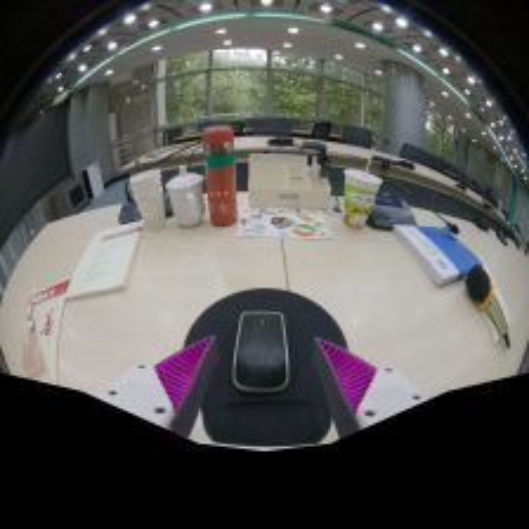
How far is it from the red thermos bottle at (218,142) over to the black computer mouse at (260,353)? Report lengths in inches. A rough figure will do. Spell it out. fifteen inches
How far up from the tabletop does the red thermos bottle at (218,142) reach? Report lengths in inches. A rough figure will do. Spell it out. eight inches
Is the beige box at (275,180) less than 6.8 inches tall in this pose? yes
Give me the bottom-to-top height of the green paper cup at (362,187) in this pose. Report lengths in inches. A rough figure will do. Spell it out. five inches
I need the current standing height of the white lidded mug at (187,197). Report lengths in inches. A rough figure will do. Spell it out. five inches
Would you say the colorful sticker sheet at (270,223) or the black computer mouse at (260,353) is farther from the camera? the colorful sticker sheet
